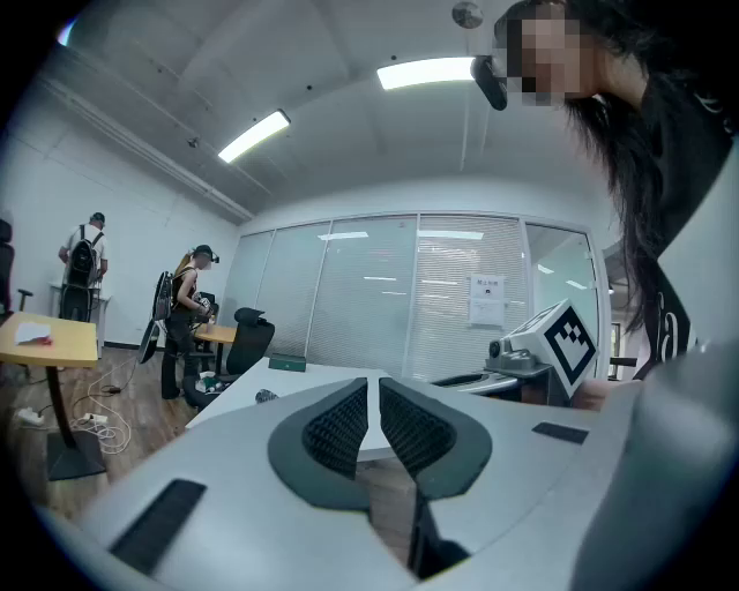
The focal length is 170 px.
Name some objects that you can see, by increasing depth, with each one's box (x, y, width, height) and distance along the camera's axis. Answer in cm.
1. dark green box: [269, 353, 37, 19]; 99.1 cm
2. black office chair: [218, 308, 57, 75]; 129.0 cm
3. white paper sign: [469, 274, 36, 53]; 136.2 cm
4. wooden table: [194, 324, 43, 51]; 149.0 cm

